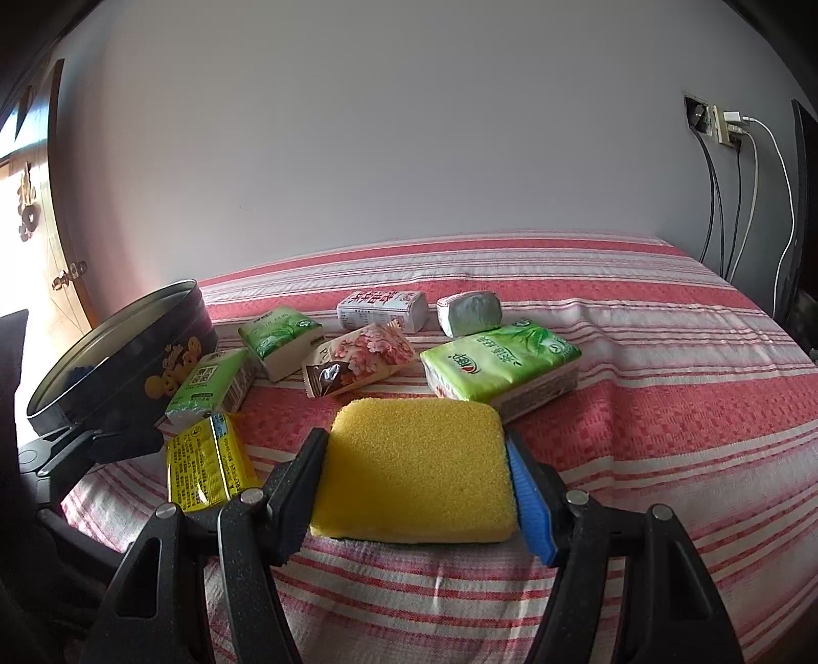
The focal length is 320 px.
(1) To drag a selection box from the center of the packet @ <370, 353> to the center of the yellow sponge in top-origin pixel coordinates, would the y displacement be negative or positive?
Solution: positive
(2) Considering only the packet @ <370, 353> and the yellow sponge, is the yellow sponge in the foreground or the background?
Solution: the foreground
